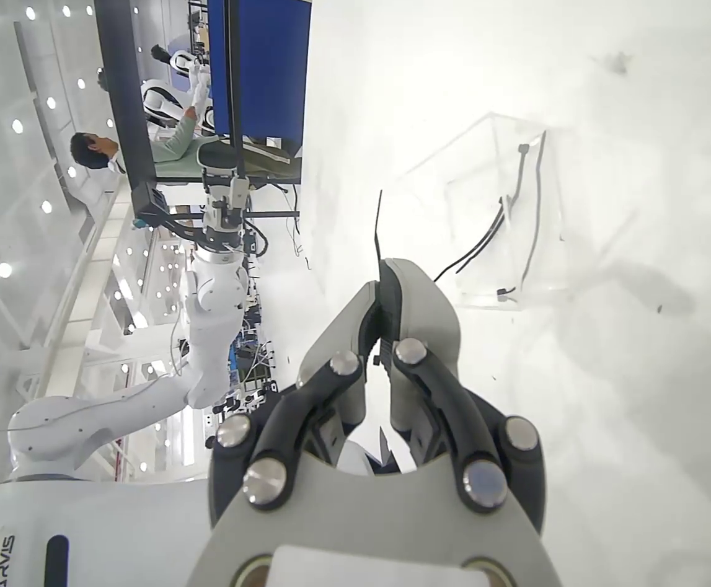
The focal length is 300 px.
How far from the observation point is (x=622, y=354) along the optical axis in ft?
0.399

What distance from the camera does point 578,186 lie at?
0.128 m

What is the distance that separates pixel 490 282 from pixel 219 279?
476mm

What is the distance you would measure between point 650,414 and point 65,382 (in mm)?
5705

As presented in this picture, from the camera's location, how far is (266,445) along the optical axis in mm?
67

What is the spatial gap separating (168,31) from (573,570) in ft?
22.120

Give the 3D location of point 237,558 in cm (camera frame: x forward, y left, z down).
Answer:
(5.0, 2.0, 4.5)

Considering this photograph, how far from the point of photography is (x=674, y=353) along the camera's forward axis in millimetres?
104

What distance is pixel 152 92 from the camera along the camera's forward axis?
2130 millimetres

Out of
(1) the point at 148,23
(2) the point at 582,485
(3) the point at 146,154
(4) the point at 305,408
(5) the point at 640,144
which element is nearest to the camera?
(4) the point at 305,408

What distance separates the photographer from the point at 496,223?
17.4 cm

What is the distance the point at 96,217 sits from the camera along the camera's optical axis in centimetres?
529.7

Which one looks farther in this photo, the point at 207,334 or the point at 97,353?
the point at 97,353

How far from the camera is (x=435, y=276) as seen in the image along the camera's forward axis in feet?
0.771

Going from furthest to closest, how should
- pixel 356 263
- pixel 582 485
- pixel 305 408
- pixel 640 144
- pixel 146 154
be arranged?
pixel 146 154
pixel 356 263
pixel 582 485
pixel 640 144
pixel 305 408

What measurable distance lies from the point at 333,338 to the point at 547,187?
0.132 meters

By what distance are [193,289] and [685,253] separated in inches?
23.66

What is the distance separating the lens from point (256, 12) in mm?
1109

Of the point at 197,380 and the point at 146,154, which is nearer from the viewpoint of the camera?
the point at 197,380

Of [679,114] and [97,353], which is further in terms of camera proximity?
[97,353]

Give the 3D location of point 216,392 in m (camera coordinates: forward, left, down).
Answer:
(0.685, 0.307, 0.221)

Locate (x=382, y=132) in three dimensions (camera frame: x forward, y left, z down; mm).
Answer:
(282, -30, -158)

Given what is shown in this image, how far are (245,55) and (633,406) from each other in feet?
5.399
